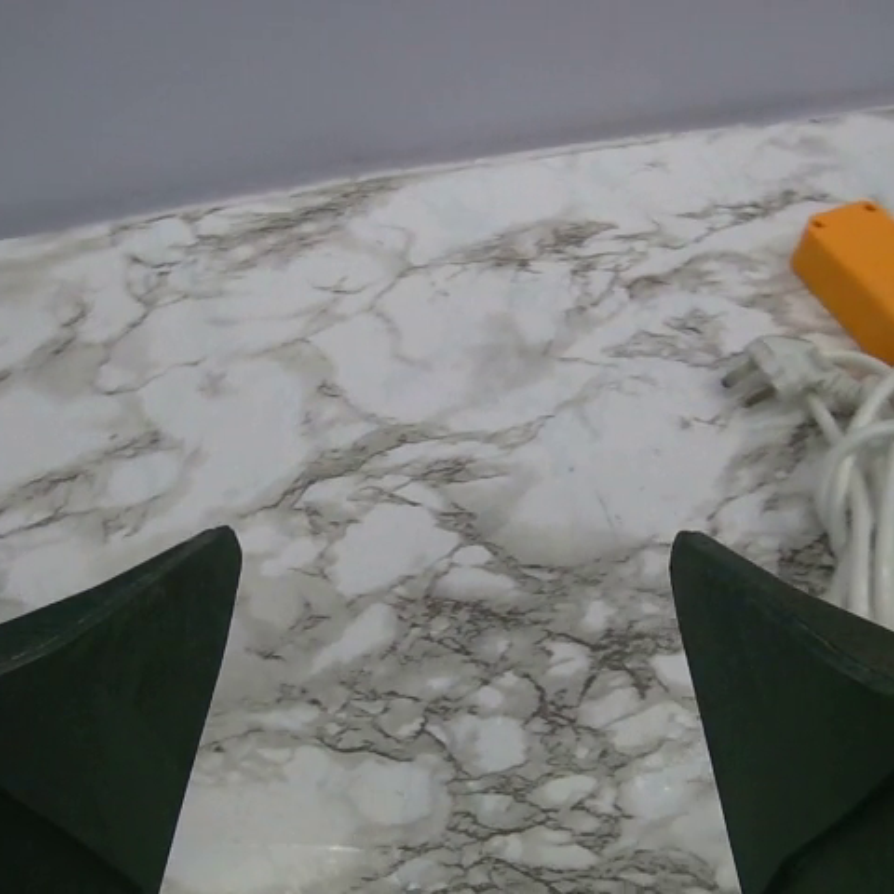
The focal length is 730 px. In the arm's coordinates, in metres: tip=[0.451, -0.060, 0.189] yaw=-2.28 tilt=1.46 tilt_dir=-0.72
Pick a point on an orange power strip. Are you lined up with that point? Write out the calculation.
Orange power strip: pixel (893, 297)
Going straight down, the gripper lands at: (463, 739)
Offset right in the picture: about 0.221 m
Offset up in the picture: about 0.209 m
Picture right, in the arm's axes = (cos(yaw), sin(yaw)) = (cos(-2.28), sin(-2.28)) = (-0.651, -0.759)
Picture up, in the arm's axes = (-sin(yaw), cos(yaw)) = (0.759, -0.651)
Move = offset right * picture right + offset up * picture up = 0.221 * (-0.651, -0.759) + 0.209 * (0.759, -0.651) = (0.015, -0.304) m
Target = tip + move = (0.451, -0.060) + (0.015, -0.304) = (0.466, -0.364) m
Distance to move = sqrt(0.015^2 + (-0.304)^2) = 0.304 m
Lined up (within 0.02 m)? 0.304 >= 0.02, so no
